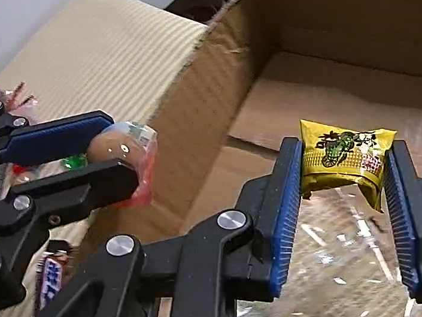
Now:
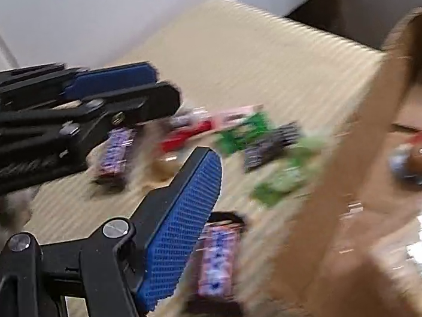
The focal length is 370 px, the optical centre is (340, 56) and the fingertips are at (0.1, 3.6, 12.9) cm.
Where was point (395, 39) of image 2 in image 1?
[208, 31]
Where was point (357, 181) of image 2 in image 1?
[181, 211]
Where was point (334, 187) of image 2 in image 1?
[145, 218]
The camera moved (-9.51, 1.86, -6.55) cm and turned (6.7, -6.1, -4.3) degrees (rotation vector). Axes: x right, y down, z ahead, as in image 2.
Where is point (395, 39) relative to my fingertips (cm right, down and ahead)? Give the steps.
Match in image 1: (208, 31)
Lens distortion: small
Without the rotation = (208, 31) rotated by (-6.7, 6.1, 4.3) degrees = (252, 66)
Parallax in x = 252 − 395 = -143 px
Pixels from centre = 252 − 340 = -88 px
Depth = (focal length × move right − pixels from centre × move ahead) ÷ parallax = (370 × (-9.51) − (-88) × (-6.55)) ÷ (-143) = (-3518.7 − 576.4) ÷ (-143) = -4095.1 ÷ (-143) = 28.6 cm
Right of the camera = (x − centre x) × depth ÷ focal length = (395 − 340) × 28.6 ÷ 370 = 4.3 cm
Down from the camera = (y − centre y) × depth ÷ focal length = (39 − 56) × 28.6 ÷ 370 = -1.3 cm
From the fingertips = (right, down, depth) − fingertips = (4.3, -1.3, 28.6) − (0.1, 3.6, 12.9) = (4.2, -4.9, 15.7) cm
Between the fingers? no
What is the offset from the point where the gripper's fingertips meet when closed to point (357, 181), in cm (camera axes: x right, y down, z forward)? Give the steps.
Match in image 1: (181, 211)
Lens distortion: too large to triangulate
Depth ≈ 24.7 cm
Right of the camera ≈ 1.2 cm
Down from the camera ≈ 8.7 cm
From the fingertips = (right, down, depth) − fingertips = (1.2, 8.7, 24.7) − (0.1, 3.6, 12.9) = (1.1, 5.1, 11.8) cm
Between the fingers? no
